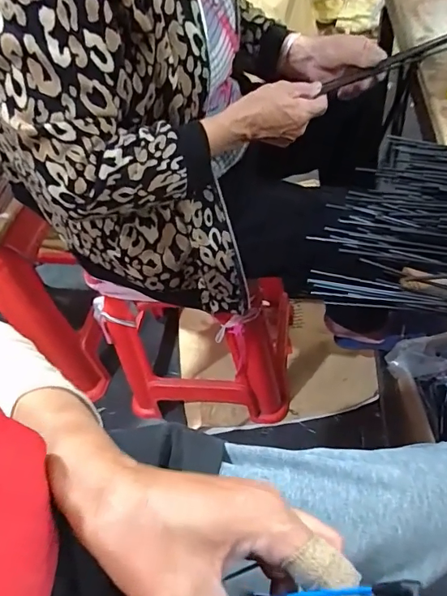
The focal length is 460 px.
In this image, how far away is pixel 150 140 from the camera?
0.56 meters

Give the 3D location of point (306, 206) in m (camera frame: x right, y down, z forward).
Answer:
(0.123, -0.127, 0.654)

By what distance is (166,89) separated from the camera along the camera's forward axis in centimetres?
58.4

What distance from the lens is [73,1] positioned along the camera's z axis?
0.49 metres

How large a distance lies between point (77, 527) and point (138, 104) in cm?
49.4

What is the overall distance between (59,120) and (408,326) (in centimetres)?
76.4

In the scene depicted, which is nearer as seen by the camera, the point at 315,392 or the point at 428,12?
the point at 428,12

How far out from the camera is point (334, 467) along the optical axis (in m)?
0.36

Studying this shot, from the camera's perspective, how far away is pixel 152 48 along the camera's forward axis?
556mm

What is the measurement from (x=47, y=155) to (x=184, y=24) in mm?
221

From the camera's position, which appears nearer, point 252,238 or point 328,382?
point 252,238

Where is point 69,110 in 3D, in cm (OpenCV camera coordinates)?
(-15.2, -18.8, 51.7)

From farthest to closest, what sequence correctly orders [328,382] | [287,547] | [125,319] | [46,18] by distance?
[328,382]
[125,319]
[46,18]
[287,547]

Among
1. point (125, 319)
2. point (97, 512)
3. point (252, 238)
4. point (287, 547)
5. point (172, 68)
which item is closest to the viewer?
point (287, 547)

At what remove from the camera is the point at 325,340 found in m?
1.18

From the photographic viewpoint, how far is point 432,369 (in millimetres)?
877

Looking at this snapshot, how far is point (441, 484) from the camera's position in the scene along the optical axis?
1.038ft

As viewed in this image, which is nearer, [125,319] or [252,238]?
[252,238]

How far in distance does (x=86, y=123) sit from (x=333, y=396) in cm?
88.3

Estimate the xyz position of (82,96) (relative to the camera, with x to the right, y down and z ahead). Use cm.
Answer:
(-13.8, -20.2, 51.5)

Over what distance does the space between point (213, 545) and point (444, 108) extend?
0.55 metres

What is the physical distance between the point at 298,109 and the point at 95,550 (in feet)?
1.82

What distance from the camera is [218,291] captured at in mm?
733
